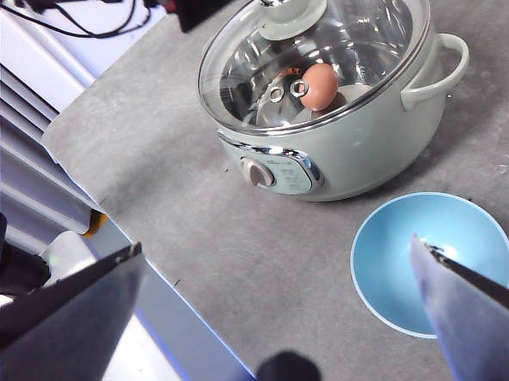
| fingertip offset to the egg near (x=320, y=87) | Right 4.2 centimeters / up 1.3 centimeters / forward 30.7 centimeters. |
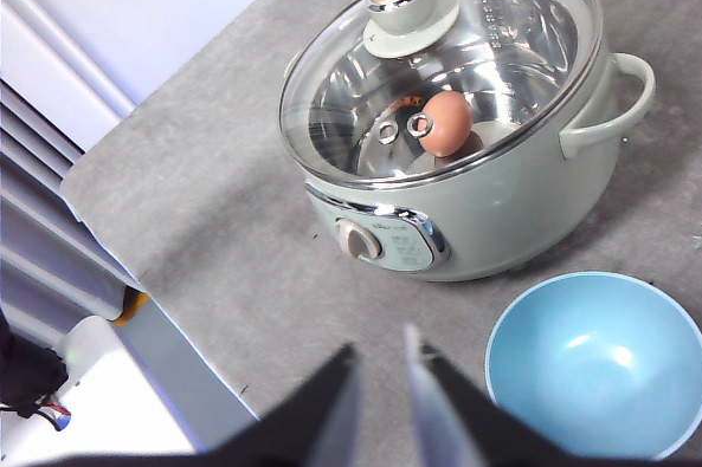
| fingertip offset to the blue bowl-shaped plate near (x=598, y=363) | Right 13.6 centimeters / down 12.2 centimeters / forward 18.1 centimeters. |
